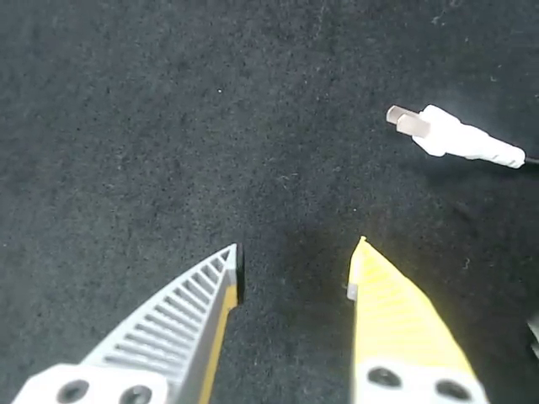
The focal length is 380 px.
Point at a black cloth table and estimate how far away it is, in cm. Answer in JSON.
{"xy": [127, 101], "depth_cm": 16.2}
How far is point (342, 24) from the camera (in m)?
0.159
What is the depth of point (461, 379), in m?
0.073
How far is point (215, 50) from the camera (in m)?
0.161
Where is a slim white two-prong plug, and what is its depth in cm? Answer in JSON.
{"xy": [459, 141], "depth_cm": 14.4}
